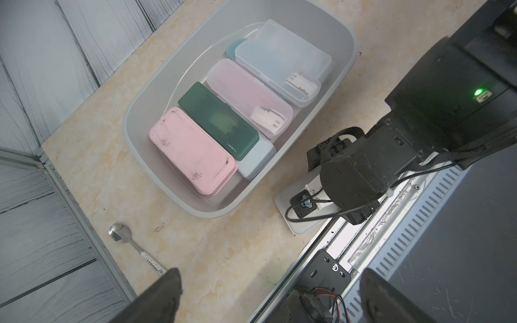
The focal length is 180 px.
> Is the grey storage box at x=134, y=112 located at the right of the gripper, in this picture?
nope
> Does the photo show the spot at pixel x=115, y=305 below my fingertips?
yep
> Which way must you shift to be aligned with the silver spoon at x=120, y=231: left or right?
left
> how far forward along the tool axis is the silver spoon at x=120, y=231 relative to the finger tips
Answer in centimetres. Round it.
24 cm
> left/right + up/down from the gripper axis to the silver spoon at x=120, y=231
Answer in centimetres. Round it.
left: 32 cm / down: 21 cm
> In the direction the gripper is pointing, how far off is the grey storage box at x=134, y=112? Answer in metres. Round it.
0.34 m
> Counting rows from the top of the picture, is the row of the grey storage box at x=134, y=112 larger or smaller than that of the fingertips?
smaller
